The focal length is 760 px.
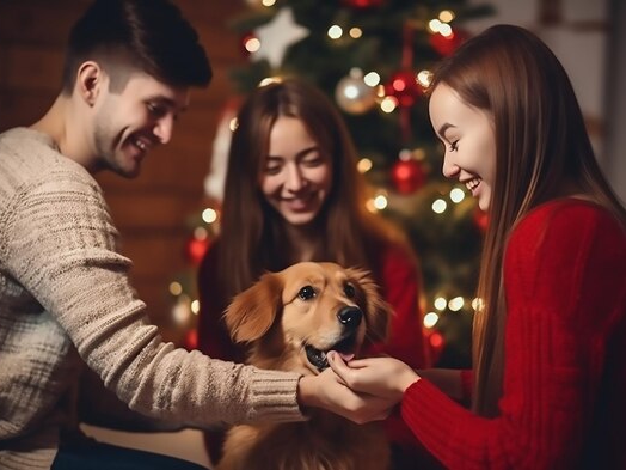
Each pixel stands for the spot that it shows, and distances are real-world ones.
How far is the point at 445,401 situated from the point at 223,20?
11.2ft

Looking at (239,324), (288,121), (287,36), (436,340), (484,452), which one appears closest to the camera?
(484,452)

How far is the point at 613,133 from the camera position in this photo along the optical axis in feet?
14.9

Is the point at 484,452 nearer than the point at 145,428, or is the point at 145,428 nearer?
the point at 484,452

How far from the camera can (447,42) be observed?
100 inches

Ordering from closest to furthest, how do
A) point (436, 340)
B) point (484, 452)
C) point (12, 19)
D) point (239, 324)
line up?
point (484, 452)
point (239, 324)
point (436, 340)
point (12, 19)

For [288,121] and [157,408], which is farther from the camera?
[288,121]

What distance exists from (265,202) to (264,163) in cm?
9

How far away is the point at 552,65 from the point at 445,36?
1.35 m

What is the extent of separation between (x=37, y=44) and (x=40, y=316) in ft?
8.29

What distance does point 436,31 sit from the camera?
8.68 ft

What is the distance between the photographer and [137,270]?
4096mm

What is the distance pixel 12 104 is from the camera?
3552 mm

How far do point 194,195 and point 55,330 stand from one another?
114 inches

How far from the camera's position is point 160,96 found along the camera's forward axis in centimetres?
157

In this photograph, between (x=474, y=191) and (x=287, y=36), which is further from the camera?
(x=287, y=36)

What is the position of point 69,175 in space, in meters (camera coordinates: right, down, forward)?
(-0.46, -0.11, 1.42)

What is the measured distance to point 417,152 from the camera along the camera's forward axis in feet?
9.28

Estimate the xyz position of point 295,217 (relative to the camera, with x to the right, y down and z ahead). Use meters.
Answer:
(-0.04, -0.04, 1.68)

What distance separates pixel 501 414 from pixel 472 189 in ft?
1.31

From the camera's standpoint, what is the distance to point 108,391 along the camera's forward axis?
5.95 ft

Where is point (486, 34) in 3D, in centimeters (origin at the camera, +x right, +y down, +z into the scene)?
(30, -35, 132)

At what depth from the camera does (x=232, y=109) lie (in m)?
3.15
